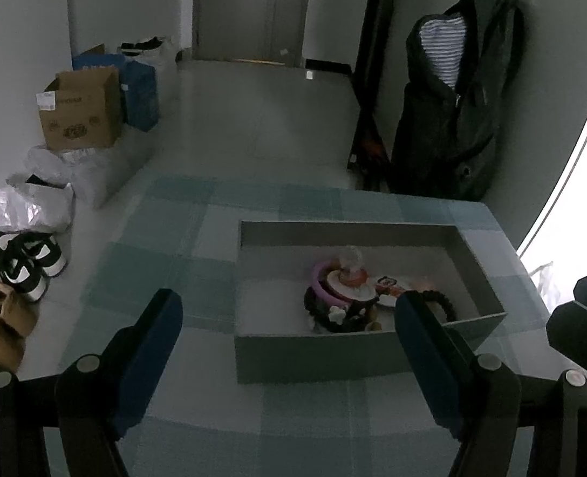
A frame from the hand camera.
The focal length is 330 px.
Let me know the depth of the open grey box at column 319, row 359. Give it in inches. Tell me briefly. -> 7.1 inches or so.
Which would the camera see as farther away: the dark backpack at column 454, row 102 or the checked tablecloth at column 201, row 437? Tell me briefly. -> The dark backpack, by depth.
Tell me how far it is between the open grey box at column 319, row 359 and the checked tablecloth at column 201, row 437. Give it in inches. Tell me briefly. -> roughly 3.4 inches
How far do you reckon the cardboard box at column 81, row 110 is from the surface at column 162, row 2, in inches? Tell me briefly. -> Around 50.5 inches.
